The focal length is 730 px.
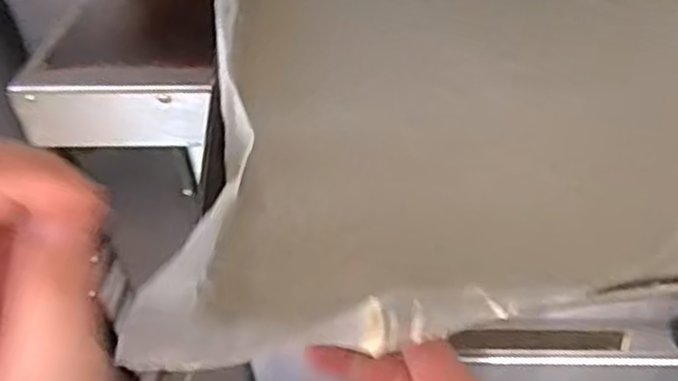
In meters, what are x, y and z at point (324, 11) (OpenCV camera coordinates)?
(-0.010, -0.143, 0.571)

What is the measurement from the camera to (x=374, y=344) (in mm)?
341

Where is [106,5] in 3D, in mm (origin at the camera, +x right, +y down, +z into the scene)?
(-202, -165, 655)

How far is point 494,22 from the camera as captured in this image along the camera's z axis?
0.550 meters

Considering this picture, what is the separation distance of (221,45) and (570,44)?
10.15 inches

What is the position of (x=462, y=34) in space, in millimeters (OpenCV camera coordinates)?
(96, -121, 543)

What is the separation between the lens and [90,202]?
29.5cm

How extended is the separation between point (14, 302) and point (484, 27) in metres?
0.389

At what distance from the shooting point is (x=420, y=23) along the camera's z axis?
1.825 feet

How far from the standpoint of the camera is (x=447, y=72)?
509 mm

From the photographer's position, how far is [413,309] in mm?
347

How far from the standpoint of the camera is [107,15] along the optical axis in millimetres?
649

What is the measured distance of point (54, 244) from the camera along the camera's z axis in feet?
0.901

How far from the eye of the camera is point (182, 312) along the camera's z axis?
351mm
